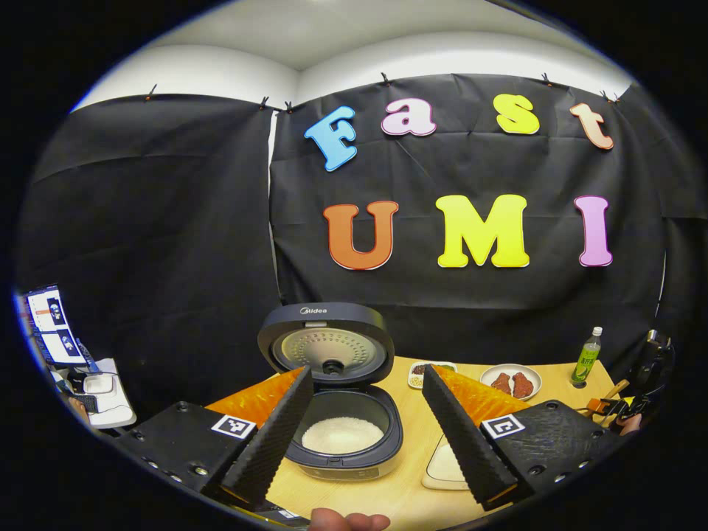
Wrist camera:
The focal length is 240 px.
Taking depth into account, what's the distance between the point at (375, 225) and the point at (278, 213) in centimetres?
47.6
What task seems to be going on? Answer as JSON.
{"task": "using a gripper to open or close a rice cooker"}
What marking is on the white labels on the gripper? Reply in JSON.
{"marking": "black and white square fiducial marker"}
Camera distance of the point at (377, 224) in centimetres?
89.1
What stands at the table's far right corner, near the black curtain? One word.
Bottle
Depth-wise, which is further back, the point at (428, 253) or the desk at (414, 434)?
point at (428, 253)
